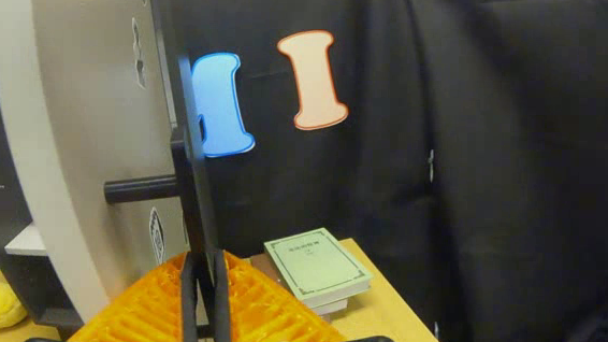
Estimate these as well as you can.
Looking at this photo, what's the depth of pixel (x=245, y=137)? Roughly is fine.
Answer: 936 millimeters
Is pixel (x=302, y=227) more distant from the camera than 500 millimeters?
Answer: yes
What's nearer the camera in this picture, pixel (x=382, y=104) or pixel (x=211, y=18)?
Answer: pixel (x=211, y=18)
